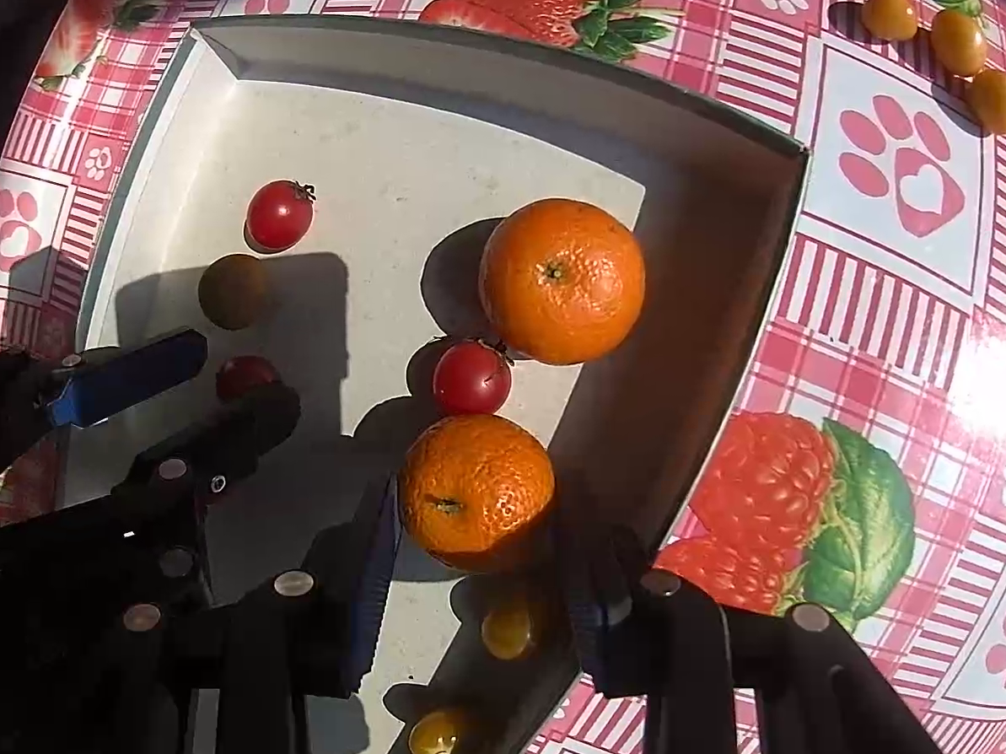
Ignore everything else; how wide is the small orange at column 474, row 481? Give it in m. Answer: 0.032 meters
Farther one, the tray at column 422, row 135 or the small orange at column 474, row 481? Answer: the tray
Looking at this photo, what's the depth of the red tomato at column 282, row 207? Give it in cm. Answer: 14.9 centimeters
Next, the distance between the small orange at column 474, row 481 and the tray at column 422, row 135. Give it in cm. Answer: 10.8 centimeters
